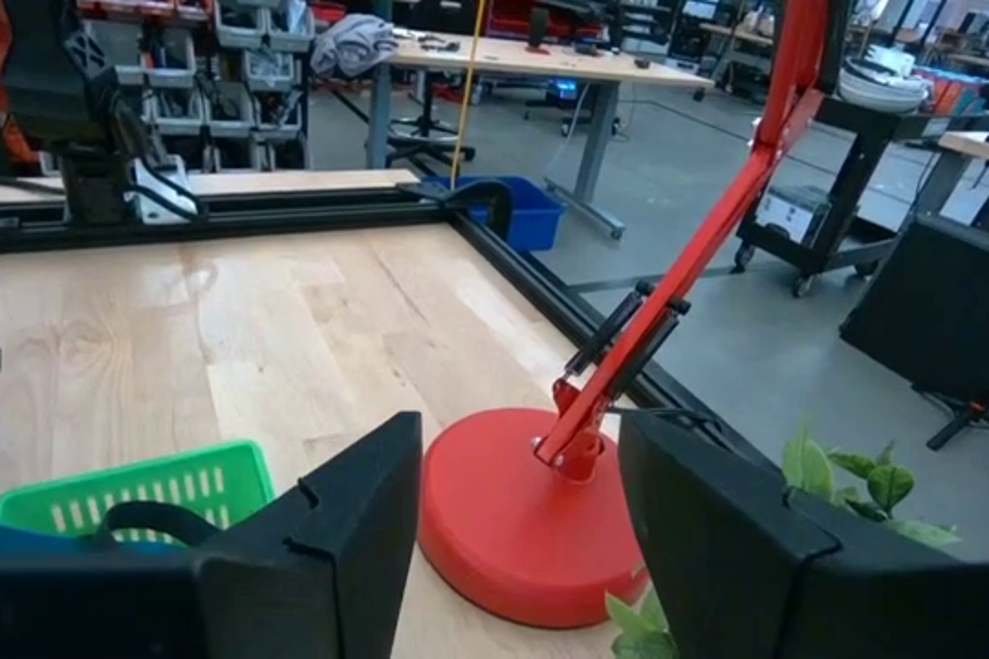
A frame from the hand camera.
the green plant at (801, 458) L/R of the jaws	right
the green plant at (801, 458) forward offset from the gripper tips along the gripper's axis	75 mm
